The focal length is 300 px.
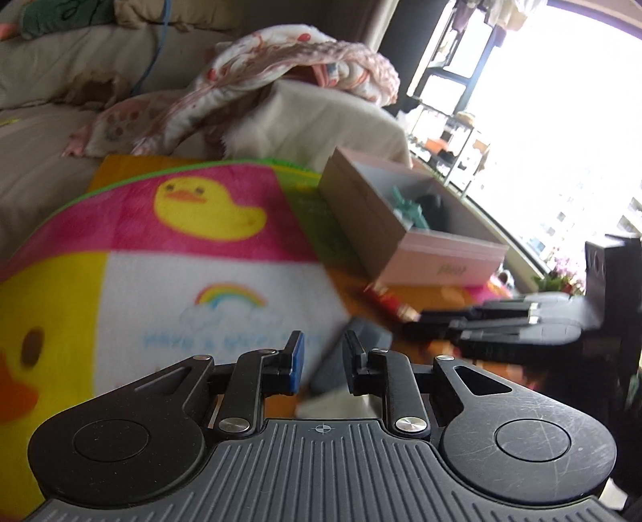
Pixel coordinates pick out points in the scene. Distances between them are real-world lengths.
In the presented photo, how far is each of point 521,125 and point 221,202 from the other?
8.717 ft

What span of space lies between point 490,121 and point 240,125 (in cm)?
264.3

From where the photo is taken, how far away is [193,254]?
23.6 cm

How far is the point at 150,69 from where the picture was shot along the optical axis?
0.697 m

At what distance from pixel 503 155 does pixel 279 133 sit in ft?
8.155

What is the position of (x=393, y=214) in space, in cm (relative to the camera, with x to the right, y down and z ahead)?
(6.8, -4.9, 28.0)

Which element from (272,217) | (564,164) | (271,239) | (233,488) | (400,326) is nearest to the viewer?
(233,488)

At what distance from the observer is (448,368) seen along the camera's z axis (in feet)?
0.274

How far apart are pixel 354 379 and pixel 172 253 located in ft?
0.632

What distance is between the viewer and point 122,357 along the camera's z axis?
0.146 m

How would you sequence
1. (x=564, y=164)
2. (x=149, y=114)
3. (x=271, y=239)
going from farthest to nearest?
(x=564, y=164)
(x=149, y=114)
(x=271, y=239)

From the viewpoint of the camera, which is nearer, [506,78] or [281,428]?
[281,428]

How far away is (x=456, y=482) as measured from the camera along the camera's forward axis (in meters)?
0.042

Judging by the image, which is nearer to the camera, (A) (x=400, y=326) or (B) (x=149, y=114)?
(A) (x=400, y=326)

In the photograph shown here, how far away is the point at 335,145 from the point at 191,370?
1.524 feet

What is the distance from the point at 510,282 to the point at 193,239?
6.516 feet

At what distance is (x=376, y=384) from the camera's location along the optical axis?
0.313ft

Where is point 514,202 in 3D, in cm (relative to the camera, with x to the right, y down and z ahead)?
(163.0, -53.3, 213.2)

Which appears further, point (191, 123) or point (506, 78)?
point (506, 78)

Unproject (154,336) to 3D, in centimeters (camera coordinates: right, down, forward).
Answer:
(-10.6, 4.5, 16.5)

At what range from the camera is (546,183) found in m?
1.859

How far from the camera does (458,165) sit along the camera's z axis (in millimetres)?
2128

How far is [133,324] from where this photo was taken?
16.5 cm
